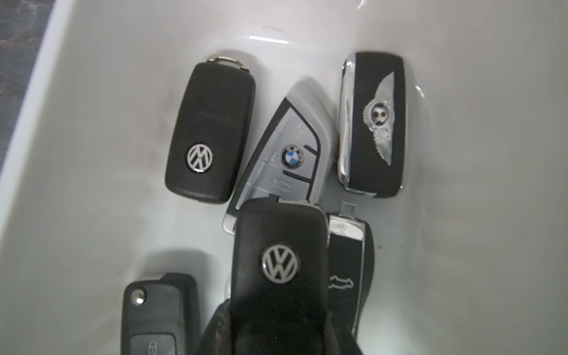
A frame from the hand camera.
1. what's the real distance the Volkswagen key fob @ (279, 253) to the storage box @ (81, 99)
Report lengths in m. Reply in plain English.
Measured in 3D, the distance from the Volkswagen key fob @ (279, 253) to the storage box @ (81, 99) is 0.079 m.
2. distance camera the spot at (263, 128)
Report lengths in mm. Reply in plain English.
Looking through the camera, the spot at (263, 128) is about 130 mm away.
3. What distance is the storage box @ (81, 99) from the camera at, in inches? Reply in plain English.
Looking through the camera, the storage box @ (81, 99) is about 3.0 in away.
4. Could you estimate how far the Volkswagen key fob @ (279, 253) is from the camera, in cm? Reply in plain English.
The z-distance from the camera to the Volkswagen key fob @ (279, 253) is 8.3 cm.
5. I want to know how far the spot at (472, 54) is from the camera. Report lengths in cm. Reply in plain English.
Measured from the camera, the spot at (472, 54) is 9.9 cm away.
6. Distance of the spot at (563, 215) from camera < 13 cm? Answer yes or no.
yes
